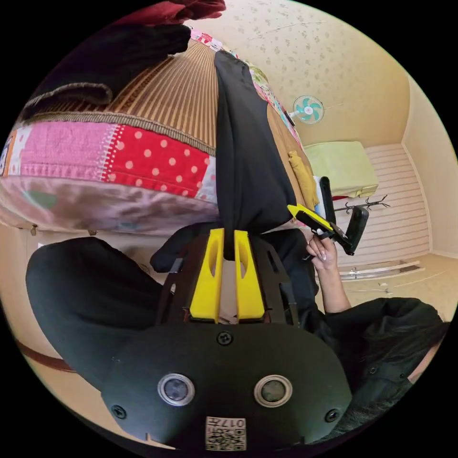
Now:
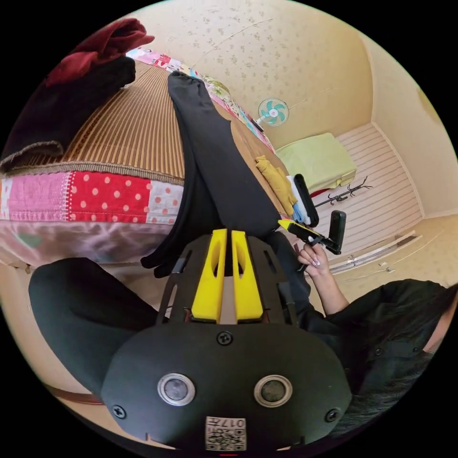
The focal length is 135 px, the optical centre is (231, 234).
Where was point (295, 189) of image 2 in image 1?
[319, 190]
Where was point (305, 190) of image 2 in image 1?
[328, 193]
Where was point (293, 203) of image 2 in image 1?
[315, 204]
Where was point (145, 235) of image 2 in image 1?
[185, 211]
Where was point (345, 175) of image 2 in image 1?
[366, 188]
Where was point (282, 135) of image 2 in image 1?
[311, 133]
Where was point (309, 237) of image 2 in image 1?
moved
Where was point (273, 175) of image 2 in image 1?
[302, 173]
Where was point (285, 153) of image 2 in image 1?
[311, 152]
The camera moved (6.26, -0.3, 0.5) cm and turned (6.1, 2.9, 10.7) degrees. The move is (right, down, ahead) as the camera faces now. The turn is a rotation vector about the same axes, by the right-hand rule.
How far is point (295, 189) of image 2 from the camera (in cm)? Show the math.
In image 1: (319, 190)
Lens distortion: too large to triangulate
Estimated depth ≈ 77.7 cm
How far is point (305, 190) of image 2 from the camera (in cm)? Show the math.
In image 1: (328, 193)
Lens distortion: too large to triangulate
Estimated depth ≈ 76.8 cm
